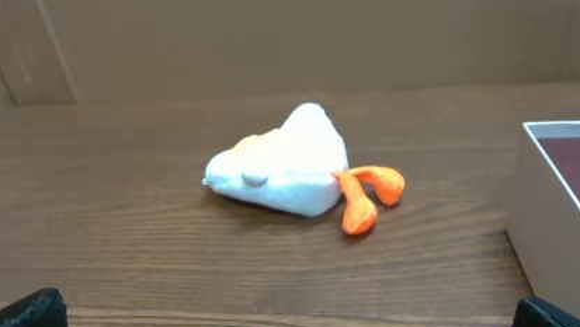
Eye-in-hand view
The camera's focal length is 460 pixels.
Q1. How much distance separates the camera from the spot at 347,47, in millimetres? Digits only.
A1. 579

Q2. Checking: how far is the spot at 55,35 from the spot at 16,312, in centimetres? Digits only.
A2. 64.0

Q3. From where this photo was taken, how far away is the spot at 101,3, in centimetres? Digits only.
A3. 58.8

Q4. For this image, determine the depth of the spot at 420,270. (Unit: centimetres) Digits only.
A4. 32.5

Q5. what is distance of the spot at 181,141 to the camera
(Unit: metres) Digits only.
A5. 0.534

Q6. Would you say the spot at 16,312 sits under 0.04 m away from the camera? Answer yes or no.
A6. no

